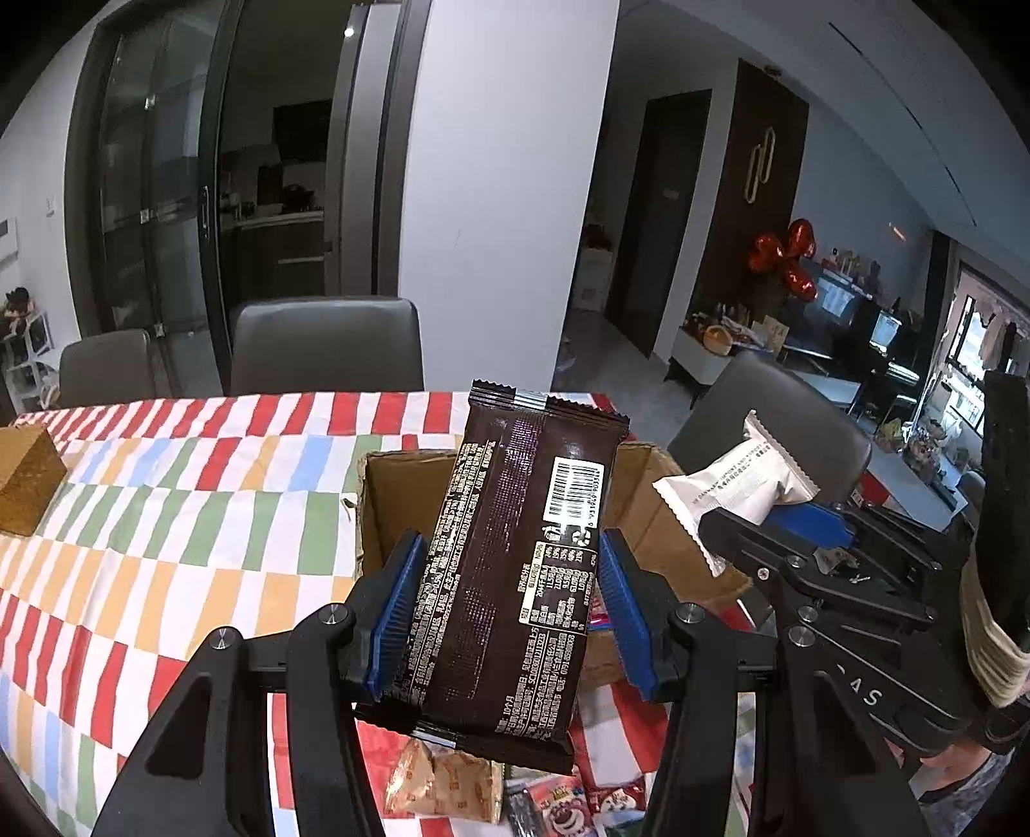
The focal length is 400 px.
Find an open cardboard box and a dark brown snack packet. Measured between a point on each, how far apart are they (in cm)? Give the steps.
Open cardboard box: at (393, 496), depth ≈ 28.3 cm
Dark brown snack packet: at (515, 567), depth ≈ 10.8 cm
Difference in the image plane ≈ 8.8 cm
Depth difference = 28.3 − 10.8 = 17.5 cm
Straight-line distance = √(difference in the image plane² + depth difference²) = √(8.8² + 17.5²) = 19.6 cm
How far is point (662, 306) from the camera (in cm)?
262.5
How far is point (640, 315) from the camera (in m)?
2.943
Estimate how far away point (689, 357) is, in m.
2.270
